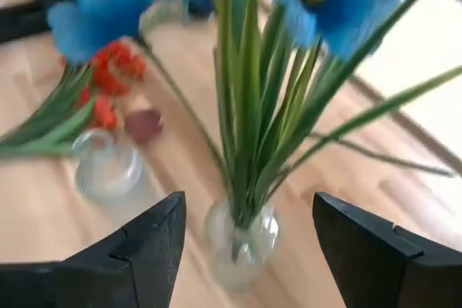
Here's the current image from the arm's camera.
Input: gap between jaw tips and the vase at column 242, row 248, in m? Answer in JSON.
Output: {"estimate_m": 0.084}
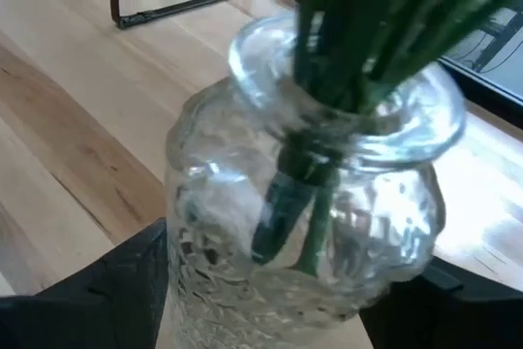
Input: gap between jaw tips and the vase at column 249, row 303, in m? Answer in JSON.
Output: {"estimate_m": 0.037}
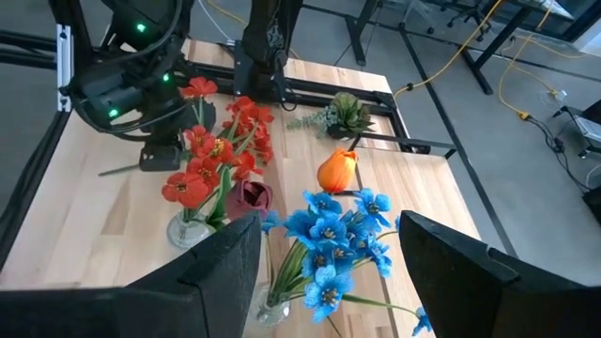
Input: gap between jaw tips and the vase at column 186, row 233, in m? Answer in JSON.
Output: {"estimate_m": 0.349}
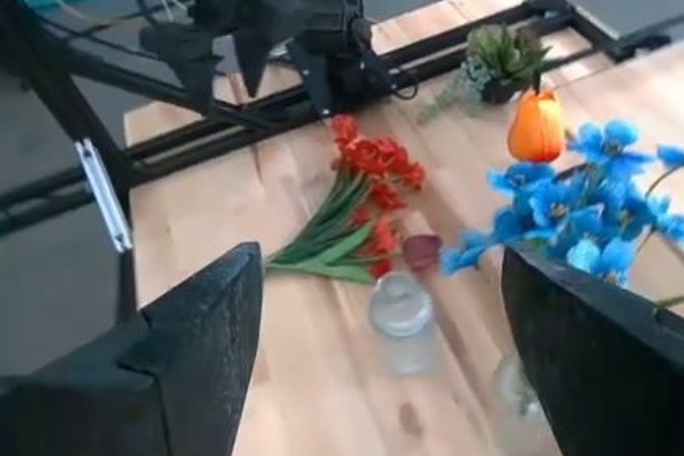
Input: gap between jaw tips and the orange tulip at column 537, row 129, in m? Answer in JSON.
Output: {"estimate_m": 0.220}
